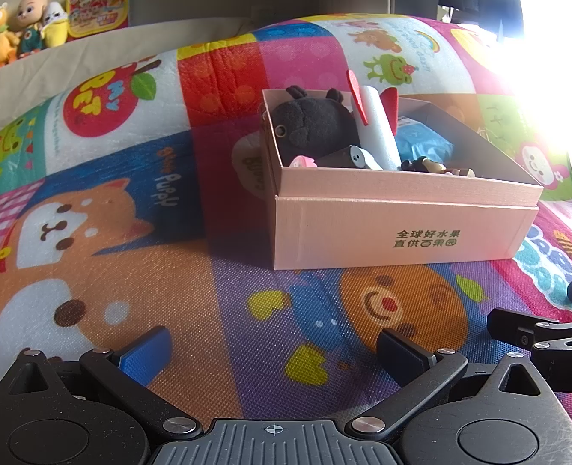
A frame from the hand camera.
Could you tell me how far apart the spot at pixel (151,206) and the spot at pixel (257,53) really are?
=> About 22.7 cm
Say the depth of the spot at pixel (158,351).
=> About 12.4 cm
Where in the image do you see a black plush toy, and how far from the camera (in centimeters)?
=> (311,122), 26.1 cm
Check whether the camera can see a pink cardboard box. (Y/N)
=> Y
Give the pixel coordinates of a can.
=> This photo doesn't show any can.
